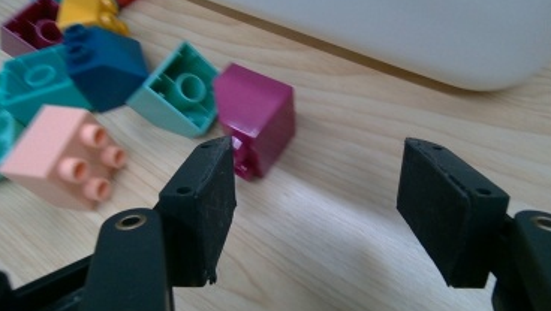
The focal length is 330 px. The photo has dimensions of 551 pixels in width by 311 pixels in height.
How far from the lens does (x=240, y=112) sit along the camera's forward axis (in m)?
0.127

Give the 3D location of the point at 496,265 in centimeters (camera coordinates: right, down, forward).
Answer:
(5.0, 2.5, 7.0)

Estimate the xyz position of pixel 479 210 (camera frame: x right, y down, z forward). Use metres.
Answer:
(0.044, 0.012, 0.067)

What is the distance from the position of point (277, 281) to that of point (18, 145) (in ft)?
0.356

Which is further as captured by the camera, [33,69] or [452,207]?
[33,69]

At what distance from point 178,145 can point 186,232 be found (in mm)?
91

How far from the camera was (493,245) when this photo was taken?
0.230 ft

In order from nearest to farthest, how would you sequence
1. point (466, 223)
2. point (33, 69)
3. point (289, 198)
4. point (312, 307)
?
point (466, 223), point (312, 307), point (289, 198), point (33, 69)

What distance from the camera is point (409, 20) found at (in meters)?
0.136

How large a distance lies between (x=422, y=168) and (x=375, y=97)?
3.29 inches

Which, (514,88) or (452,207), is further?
(514,88)

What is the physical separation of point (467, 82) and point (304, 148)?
8.2 centimetres

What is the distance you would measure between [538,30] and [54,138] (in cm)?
18.9

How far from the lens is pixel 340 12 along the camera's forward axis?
0.152 meters

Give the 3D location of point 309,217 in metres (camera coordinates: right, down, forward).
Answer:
(0.014, 0.025, 0.133)

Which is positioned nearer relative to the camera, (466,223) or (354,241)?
(466,223)

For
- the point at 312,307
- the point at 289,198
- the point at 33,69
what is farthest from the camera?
the point at 33,69

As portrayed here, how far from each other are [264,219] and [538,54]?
132 millimetres

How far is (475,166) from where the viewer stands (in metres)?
0.137

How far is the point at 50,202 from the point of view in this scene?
0.141 metres

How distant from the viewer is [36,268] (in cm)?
13.2

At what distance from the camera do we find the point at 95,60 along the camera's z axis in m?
0.152

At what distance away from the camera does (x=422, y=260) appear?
0.391ft
